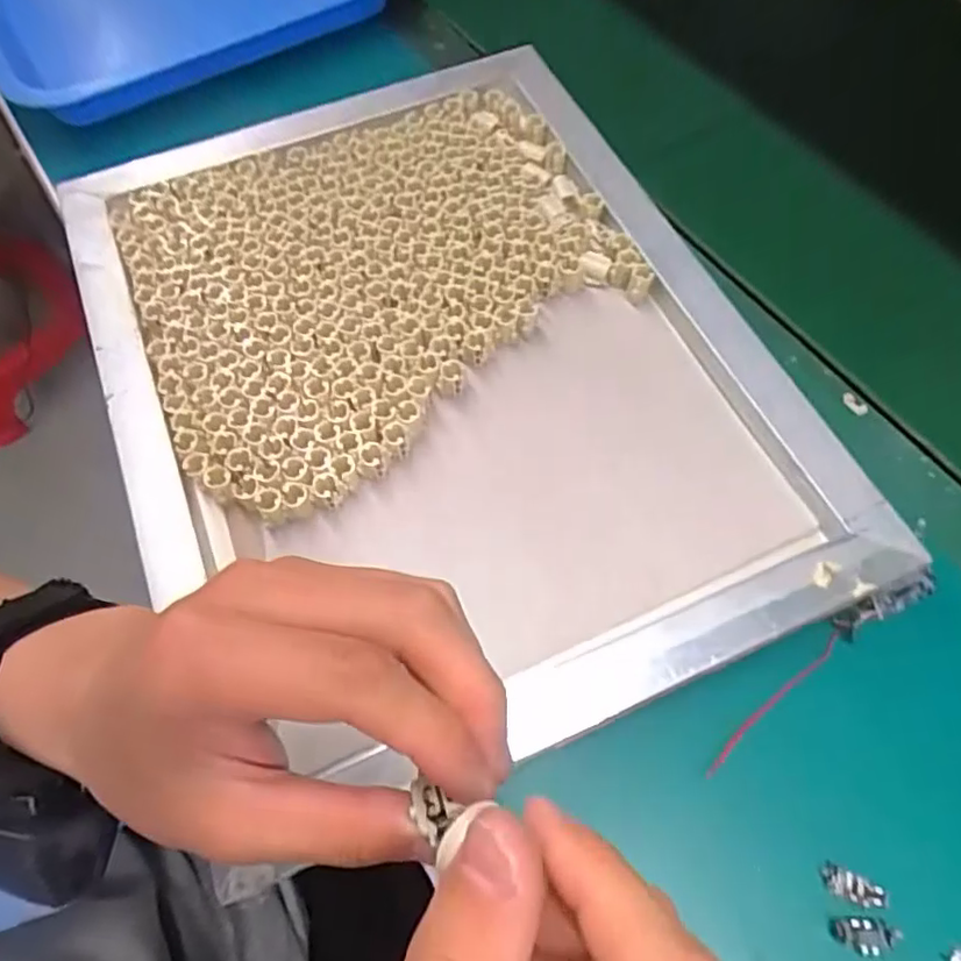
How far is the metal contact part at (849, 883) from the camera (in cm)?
29.0
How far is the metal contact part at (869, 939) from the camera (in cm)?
28.4
